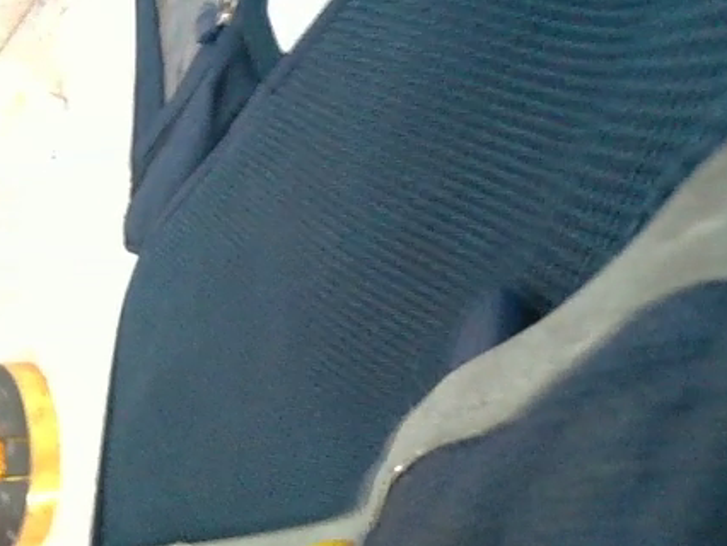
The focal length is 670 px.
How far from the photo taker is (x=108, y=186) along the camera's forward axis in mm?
466

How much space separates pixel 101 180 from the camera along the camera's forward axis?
1.552 ft

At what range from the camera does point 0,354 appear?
59.5 centimetres

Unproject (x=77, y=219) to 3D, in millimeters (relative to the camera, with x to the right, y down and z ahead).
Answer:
(-209, -39, 496)

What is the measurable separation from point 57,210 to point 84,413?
0.164m

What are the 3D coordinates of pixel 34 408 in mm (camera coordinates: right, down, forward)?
(-246, 102, 498)

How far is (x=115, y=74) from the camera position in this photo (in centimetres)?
47.1

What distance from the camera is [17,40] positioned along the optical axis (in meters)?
0.620

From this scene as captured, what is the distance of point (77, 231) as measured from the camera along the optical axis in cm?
49.5

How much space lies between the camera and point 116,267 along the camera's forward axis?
446 mm

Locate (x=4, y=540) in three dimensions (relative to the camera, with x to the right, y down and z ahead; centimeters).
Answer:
(-27.7, 20.6, 50.4)

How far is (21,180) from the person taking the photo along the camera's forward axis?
1.933 feet

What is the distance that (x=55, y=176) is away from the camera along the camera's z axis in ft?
1.746
